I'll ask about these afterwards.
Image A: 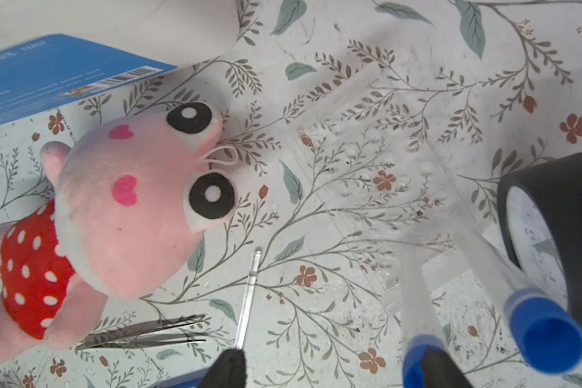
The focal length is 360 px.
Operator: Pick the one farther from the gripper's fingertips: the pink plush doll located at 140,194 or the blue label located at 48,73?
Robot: The blue label
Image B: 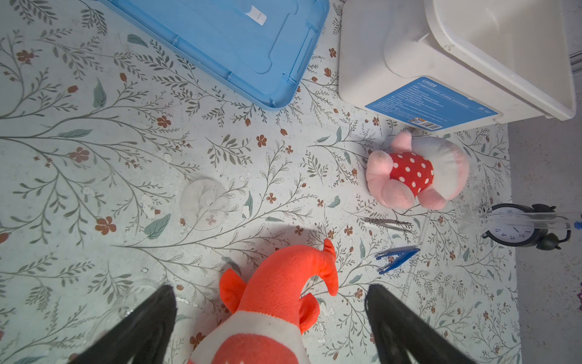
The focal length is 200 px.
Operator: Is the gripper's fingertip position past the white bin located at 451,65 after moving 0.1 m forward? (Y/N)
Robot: N
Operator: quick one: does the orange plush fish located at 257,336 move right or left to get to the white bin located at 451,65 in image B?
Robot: Right
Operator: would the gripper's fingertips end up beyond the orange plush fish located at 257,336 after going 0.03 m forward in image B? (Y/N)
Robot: N
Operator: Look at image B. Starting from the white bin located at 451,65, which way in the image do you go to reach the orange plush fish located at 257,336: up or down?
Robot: Down
